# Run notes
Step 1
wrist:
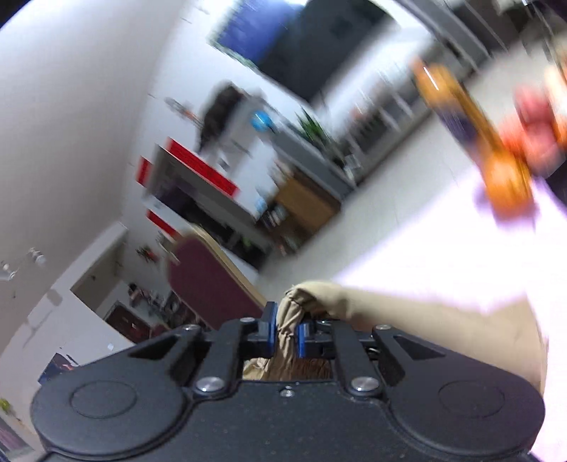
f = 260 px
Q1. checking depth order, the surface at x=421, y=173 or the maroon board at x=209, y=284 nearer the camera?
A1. the maroon board at x=209, y=284

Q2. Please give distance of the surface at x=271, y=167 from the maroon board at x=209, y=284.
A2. 7.1ft

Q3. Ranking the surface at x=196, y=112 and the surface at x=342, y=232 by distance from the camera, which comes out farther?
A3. the surface at x=196, y=112

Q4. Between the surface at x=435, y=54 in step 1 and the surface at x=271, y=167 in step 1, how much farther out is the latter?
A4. 4.0ft

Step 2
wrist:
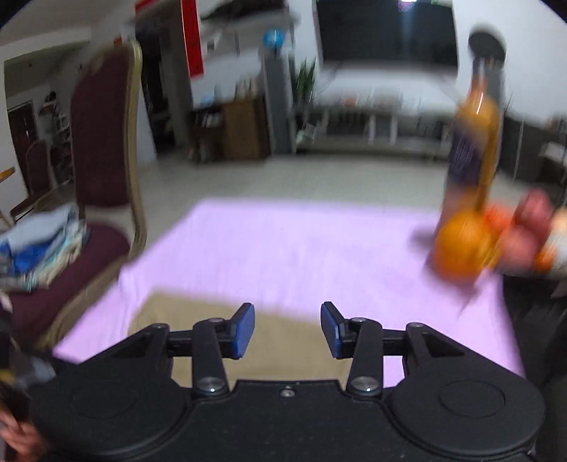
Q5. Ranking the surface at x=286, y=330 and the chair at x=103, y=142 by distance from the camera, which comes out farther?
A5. the chair at x=103, y=142

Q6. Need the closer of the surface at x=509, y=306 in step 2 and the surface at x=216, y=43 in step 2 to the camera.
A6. the surface at x=509, y=306 in step 2

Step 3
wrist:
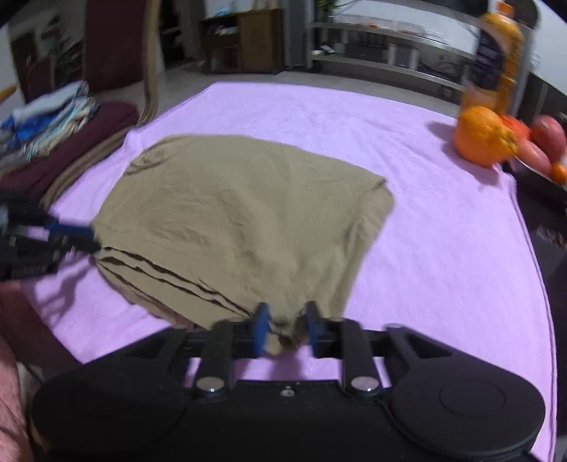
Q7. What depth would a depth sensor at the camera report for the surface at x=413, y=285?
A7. 0.7ft

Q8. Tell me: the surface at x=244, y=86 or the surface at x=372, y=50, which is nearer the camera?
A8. the surface at x=244, y=86

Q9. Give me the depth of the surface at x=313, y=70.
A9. 6.4ft

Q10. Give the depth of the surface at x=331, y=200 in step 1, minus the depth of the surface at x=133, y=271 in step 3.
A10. 7.6ft

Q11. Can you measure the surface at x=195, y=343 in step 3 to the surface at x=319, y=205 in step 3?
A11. 0.6ft

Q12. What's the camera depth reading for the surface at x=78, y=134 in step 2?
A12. 1.7ft

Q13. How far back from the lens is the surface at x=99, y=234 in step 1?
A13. 11.8ft

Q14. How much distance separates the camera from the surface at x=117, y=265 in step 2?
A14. 1.5ft

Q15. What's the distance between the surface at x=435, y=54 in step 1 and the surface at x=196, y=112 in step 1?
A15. 8.2ft

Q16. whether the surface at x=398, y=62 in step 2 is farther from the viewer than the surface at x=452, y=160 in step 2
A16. yes

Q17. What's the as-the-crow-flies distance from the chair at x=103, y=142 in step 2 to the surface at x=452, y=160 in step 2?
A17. 2.5ft

